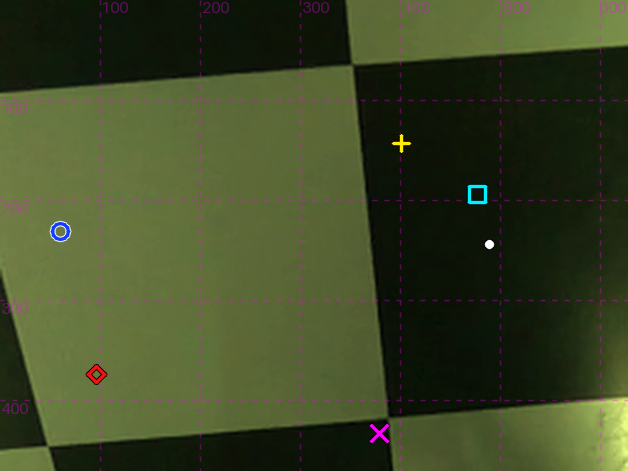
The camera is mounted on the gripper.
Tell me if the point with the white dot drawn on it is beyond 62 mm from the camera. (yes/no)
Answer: Yes
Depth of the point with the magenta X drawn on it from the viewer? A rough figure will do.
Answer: 88 mm
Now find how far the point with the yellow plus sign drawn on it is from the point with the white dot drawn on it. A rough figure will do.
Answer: 11 mm
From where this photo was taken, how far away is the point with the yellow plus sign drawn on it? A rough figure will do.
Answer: 80 mm
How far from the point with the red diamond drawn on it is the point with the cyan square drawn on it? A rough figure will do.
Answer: 37 mm
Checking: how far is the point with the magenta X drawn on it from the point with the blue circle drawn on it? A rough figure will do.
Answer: 33 mm
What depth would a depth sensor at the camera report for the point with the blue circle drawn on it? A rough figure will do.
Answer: 85 mm
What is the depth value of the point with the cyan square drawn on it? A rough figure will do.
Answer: 81 mm
